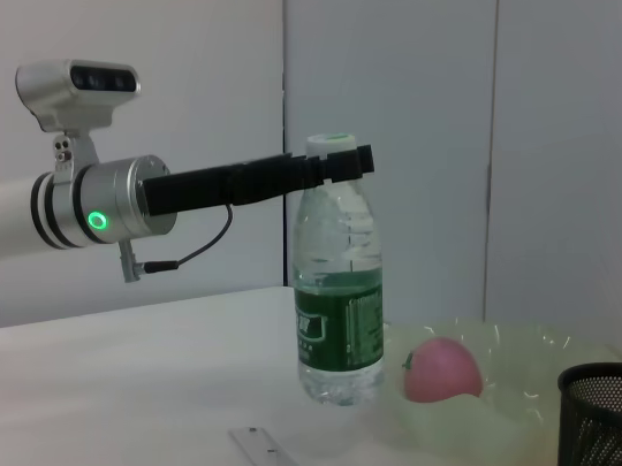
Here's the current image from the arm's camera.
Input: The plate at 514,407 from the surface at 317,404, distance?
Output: About 0.171 meters.
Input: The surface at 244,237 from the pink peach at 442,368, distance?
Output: About 0.498 meters.
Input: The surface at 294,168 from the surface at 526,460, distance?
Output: About 0.261 meters.
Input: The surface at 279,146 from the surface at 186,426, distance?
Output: About 0.522 meters.
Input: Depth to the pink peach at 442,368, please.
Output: About 0.575 meters.
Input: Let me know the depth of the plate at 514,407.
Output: About 0.611 meters.
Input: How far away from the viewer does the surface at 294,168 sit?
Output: About 0.443 meters.
